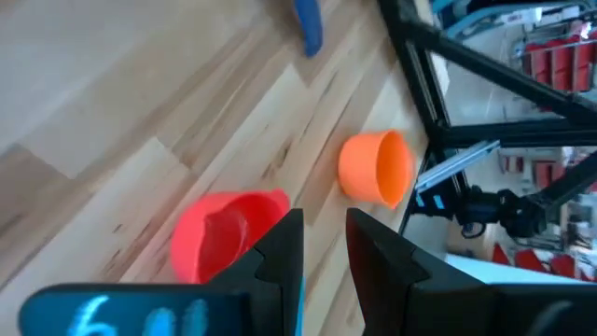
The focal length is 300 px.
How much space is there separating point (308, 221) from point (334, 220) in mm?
46

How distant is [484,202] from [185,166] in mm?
686

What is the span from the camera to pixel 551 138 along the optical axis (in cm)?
45.2

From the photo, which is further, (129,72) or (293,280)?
(129,72)

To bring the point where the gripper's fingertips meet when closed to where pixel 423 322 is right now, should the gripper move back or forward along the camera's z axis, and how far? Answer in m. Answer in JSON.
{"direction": "back", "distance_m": 0.056}

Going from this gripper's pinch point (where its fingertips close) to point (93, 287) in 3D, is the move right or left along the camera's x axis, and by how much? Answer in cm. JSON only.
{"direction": "left", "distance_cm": 3.4}

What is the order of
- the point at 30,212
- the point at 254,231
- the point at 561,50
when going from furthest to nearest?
1. the point at 561,50
2. the point at 254,231
3. the point at 30,212

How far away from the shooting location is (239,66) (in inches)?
9.70

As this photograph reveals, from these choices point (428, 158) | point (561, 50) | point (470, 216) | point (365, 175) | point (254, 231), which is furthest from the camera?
point (561, 50)

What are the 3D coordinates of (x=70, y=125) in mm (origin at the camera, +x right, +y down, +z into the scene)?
(-126, -25, 164)

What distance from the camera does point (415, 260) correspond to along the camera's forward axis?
0.068 m

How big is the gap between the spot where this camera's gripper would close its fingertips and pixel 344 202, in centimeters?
25.6

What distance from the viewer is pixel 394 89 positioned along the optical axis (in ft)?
1.495

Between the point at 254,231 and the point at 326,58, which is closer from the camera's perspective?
the point at 254,231

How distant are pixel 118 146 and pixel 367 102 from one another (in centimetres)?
30.2

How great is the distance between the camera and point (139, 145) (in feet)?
0.625

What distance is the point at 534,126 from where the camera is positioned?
0.461m

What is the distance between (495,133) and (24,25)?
22.64 inches

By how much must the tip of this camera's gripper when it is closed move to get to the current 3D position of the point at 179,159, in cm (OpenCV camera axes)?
(-9.4, -2.7, 10.1)

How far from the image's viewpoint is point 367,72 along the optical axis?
1.300 feet

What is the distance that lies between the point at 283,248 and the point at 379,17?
43.3cm

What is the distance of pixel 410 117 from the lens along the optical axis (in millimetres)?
505

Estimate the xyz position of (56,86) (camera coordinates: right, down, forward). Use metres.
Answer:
(-0.130, -0.045, 0.159)

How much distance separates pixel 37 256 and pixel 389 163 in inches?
12.90

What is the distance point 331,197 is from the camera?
1.122 ft

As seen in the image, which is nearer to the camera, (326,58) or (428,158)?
(326,58)

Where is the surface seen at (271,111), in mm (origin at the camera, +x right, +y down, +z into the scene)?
(-26, -54, 273)
